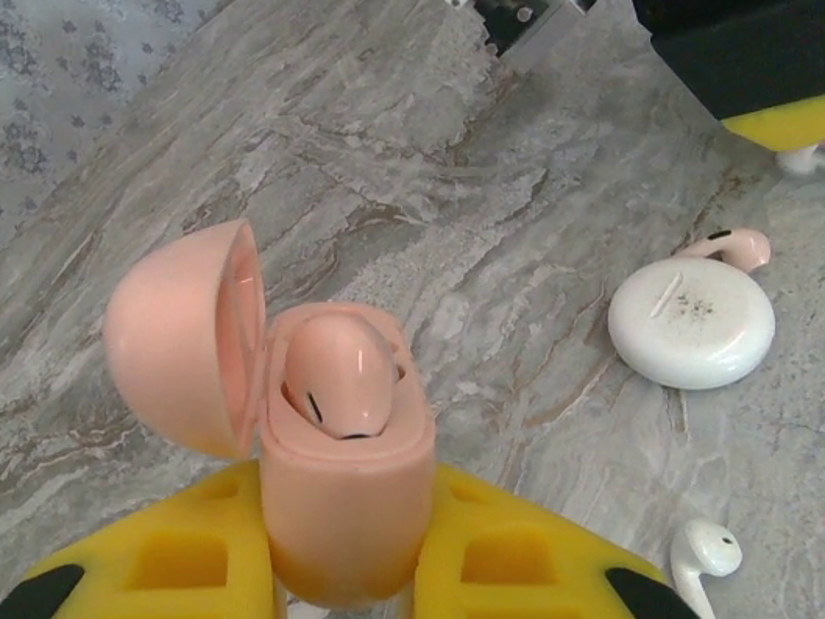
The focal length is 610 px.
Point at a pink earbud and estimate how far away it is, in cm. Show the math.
Pixel: (342, 374)
Edge pixels: (340, 314), (340, 438)
Apparent span = 438 − 314 = 124 px
Physical span ≈ 1.4 cm
Depth = focal length × physical span ÷ apparent span = 610 × 1.4 ÷ 124 = 6.9 cm
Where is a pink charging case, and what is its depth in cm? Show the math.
Pixel: (195, 356)
Edge pixels: (162, 248), (420, 545)
Apparent span = √((420 − 162)² + (545 − 248)²) = 393 px
Physical span ≈ 4.6 cm
Depth = focal length × physical span ÷ apparent span = 610 × 4.6 ÷ 393 = 7.1 cm
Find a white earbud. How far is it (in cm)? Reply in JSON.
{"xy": [705, 548], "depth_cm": 16.8}
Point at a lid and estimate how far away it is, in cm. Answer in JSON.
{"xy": [186, 314], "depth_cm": 6.6}
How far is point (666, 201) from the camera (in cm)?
25.8
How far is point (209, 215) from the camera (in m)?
0.405
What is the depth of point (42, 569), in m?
0.062
